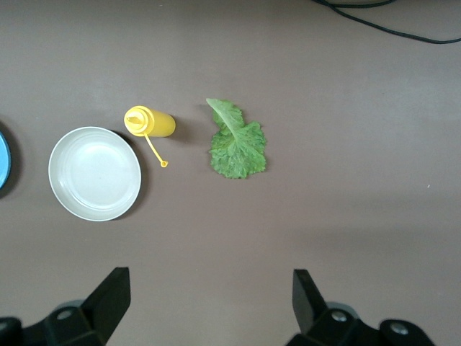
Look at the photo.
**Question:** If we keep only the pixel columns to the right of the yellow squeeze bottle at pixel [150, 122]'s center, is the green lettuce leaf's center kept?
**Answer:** yes

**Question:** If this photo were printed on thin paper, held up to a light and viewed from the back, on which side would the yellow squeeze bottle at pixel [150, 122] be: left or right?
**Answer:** right

